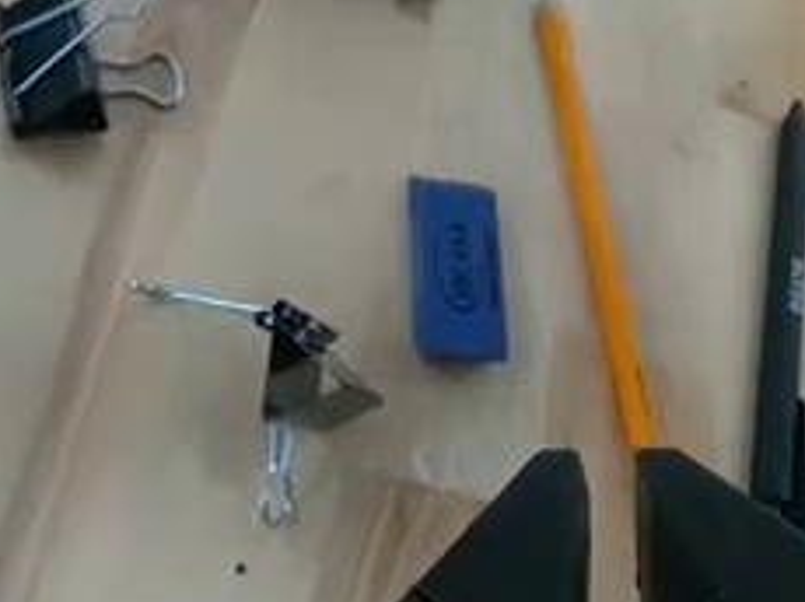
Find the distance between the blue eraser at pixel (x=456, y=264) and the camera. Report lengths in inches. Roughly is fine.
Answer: 10 in
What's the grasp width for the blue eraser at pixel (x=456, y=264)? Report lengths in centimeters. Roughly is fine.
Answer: 2 cm
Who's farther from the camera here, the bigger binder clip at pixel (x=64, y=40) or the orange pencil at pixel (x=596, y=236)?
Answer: the orange pencil
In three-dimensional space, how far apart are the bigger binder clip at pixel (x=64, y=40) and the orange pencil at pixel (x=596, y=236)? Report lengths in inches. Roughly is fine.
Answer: 5 in
